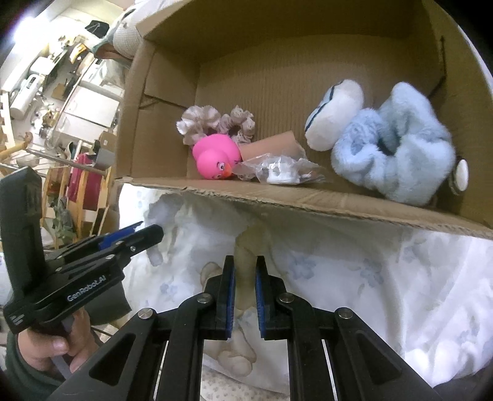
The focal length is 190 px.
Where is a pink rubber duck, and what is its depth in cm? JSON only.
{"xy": [216, 153], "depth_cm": 15.3}
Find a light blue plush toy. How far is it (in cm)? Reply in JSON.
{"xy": [377, 146], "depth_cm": 10.0}
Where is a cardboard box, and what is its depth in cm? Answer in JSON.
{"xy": [271, 57], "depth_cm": 15.5}
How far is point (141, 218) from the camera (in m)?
0.264
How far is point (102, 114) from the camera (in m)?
1.711
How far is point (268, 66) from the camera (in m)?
0.158
